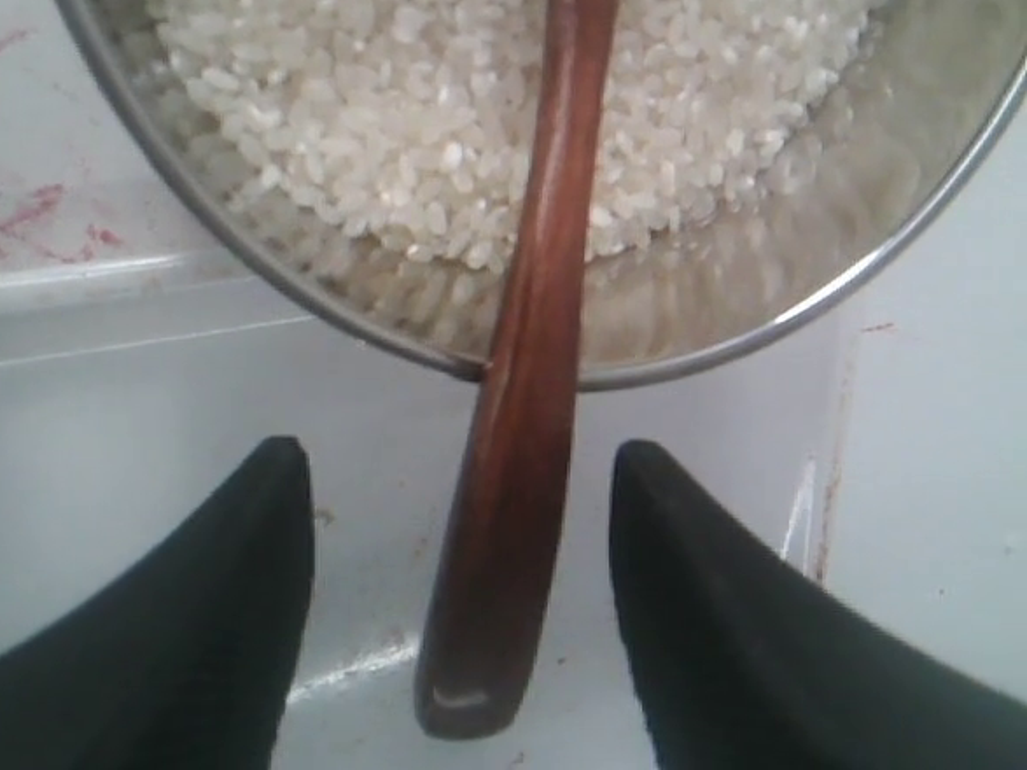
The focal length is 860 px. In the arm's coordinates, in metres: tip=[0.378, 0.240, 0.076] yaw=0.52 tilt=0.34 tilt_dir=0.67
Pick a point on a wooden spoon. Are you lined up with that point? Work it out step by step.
Wooden spoon: at (504, 525)
Spot straight below the gripper: (461, 539)
Offset right in the picture ≈ 0.006 m
Offset up in the picture ≈ 0.002 m
Picture right, in the arm's axes = (cos(yaw), sin(yaw)) = (cos(0.52), sin(0.52)) = (0.868, 0.497)
Picture up, in the arm's axes = (-sin(yaw), cos(yaw)) = (-0.497, 0.868)
Move = offset right * picture right + offset up * picture up = 0.006 * (0.868, 0.497) + 0.002 * (-0.497, 0.868) = (0.004, 0.005) m
Target = tip + move = (0.378, 0.240) + (0.004, 0.005) = (0.382, 0.245) m
Length of the move = sqrt(0.004^2 + 0.005^2) = 0.006 m
Lined up (within 0.02 m)? 0.006 < 0.02, so yes
